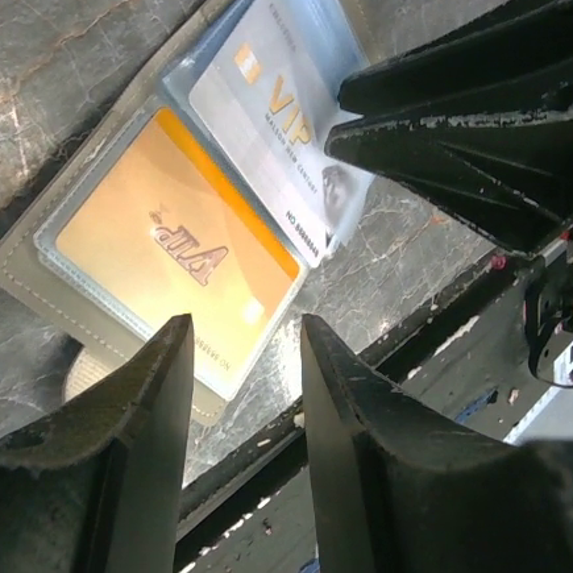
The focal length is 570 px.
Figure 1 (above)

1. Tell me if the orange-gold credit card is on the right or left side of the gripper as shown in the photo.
left
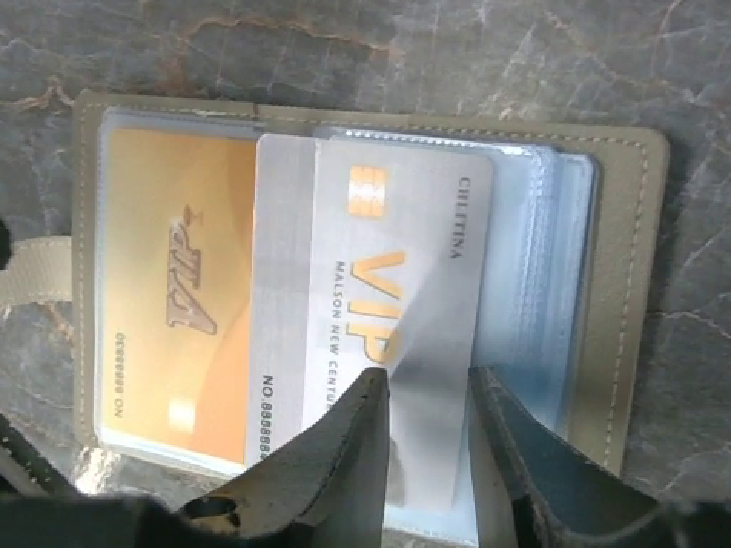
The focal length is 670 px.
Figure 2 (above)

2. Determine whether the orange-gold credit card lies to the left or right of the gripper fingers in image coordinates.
left
